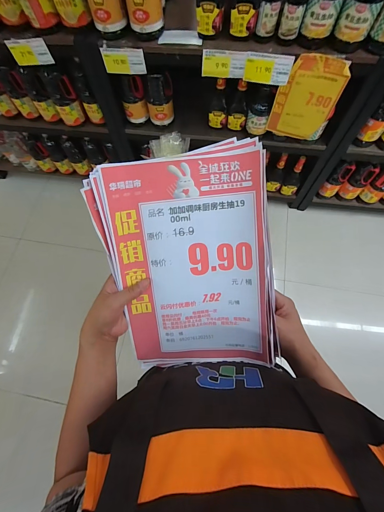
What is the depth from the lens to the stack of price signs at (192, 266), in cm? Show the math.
Edge pixels: (182, 153), (182, 364)
Real span across the line of sight ≈ 28.6 cm
Span in pixels = 364 − 153 = 211 px
Focal length ≈ 250 px
Depth = focal length × real span / span in pixels = 250 × 28.6 / 211 = 33.9 cm
